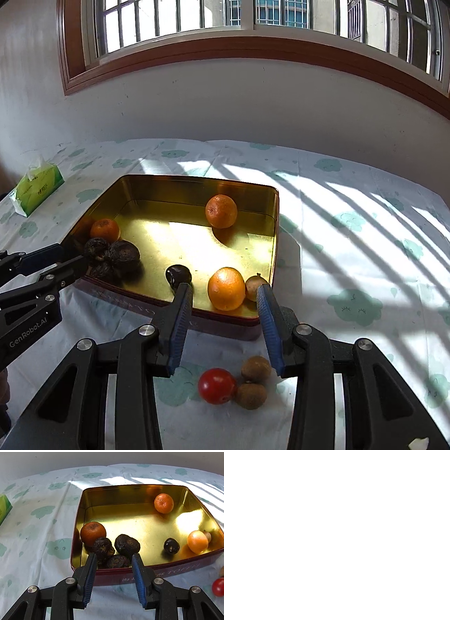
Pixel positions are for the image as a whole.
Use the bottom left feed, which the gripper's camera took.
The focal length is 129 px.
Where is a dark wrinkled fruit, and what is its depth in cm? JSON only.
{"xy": [103, 546], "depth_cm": 16.9}
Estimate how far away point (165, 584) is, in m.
0.069
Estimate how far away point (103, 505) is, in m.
0.283
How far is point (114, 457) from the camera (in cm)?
56.0
